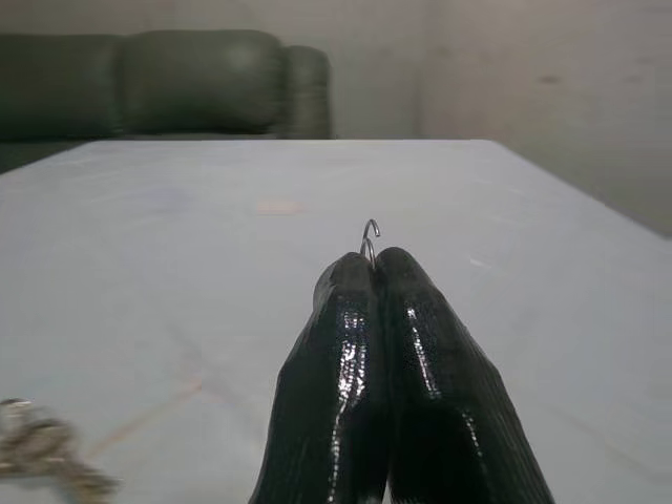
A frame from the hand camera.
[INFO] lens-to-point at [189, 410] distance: 19 cm
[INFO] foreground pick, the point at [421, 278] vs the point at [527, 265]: The point at [421, 278]
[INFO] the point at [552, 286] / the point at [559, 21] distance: 70 cm
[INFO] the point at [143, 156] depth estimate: 86 cm
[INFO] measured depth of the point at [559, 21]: 79 cm
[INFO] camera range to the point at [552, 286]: 30 cm
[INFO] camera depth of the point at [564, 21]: 78 cm
